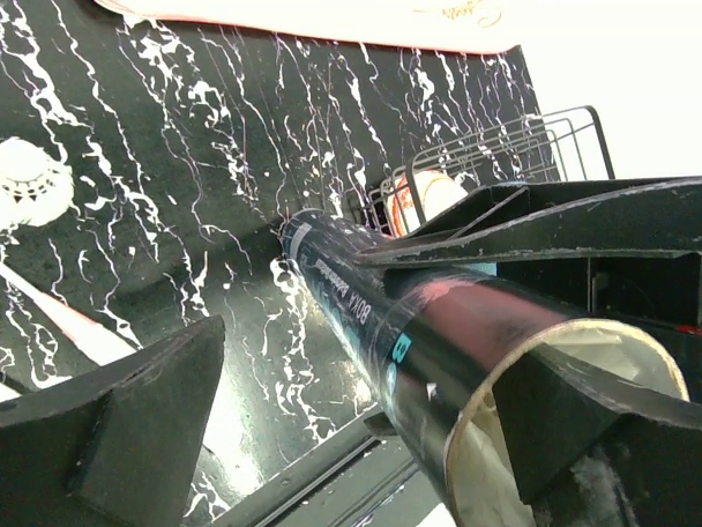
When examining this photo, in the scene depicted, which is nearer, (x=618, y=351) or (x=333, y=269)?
(x=618, y=351)

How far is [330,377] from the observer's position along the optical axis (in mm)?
498

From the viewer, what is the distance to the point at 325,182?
0.52m

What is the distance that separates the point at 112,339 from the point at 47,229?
10.3 centimetres

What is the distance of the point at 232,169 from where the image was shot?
457 mm

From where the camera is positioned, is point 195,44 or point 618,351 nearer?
point 618,351

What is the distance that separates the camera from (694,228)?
129mm

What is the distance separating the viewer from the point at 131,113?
40.9cm

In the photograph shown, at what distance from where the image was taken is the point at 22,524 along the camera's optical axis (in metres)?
0.07

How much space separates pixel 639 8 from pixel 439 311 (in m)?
0.80

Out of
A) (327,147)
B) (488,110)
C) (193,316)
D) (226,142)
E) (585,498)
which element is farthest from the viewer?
(488,110)

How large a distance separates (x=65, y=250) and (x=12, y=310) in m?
0.06

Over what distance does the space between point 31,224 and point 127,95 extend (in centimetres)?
14.1

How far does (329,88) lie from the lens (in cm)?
53.4

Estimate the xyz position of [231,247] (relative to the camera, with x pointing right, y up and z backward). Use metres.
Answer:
(-0.119, 0.015, -0.449)

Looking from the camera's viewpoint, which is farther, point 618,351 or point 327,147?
point 327,147

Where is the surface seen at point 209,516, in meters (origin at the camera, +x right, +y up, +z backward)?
(-0.131, -0.234, -0.413)

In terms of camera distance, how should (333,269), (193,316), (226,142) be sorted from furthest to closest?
(226,142), (193,316), (333,269)

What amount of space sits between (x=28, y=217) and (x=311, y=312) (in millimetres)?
266

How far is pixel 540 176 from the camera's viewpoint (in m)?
0.76

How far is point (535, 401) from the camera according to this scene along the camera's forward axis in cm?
10.6

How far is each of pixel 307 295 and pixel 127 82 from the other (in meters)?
0.27

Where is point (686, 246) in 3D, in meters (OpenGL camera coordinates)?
(0.100, 0.005, -0.131)
